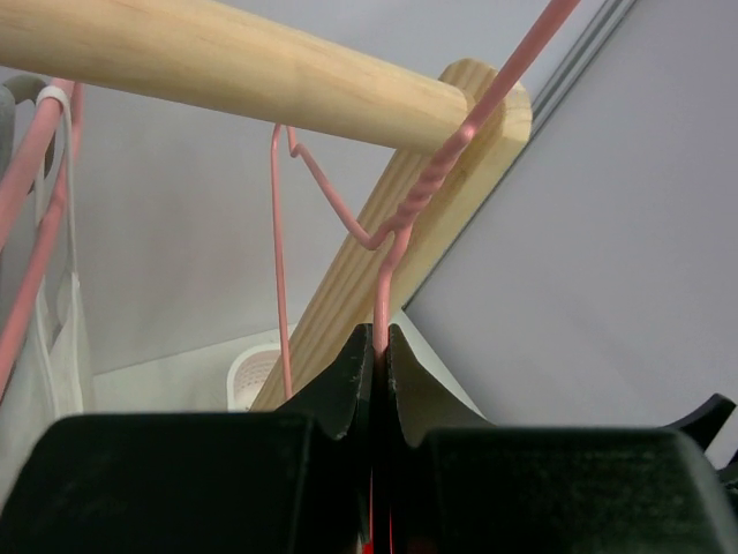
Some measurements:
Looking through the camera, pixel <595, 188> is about 700 millimeters away.
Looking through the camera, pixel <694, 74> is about 591 millimeters away.
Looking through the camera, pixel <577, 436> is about 32 millimeters away.
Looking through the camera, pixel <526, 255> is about 800 millimeters away.
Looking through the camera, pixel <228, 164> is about 473 millimeters away.
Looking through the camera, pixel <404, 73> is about 153 millimeters away.
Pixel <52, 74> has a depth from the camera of 104 millimeters.
